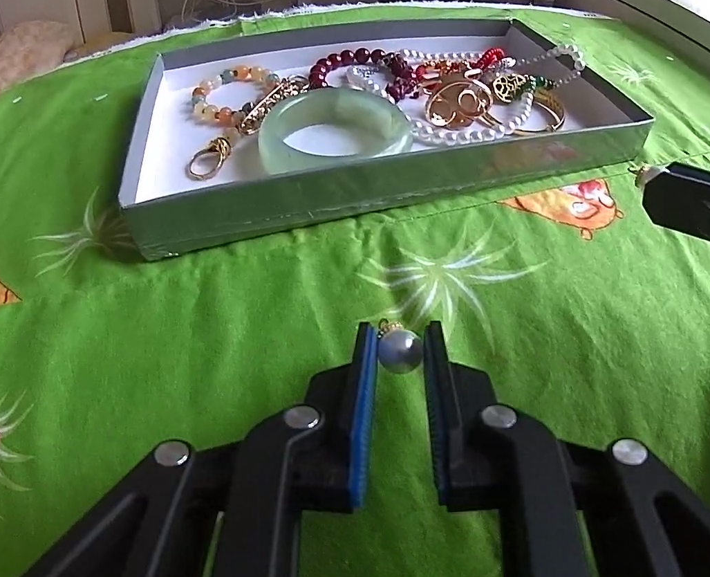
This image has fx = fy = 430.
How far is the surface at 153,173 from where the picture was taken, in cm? Maybe 20.3 cm.
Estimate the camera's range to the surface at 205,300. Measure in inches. The depth is 6.3 in.
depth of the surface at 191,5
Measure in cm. Depth: 75.9 cm.
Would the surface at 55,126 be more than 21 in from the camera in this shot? No
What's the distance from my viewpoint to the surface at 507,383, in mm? The surface at 507,383 sits about 140 mm away.
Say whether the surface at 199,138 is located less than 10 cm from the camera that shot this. No
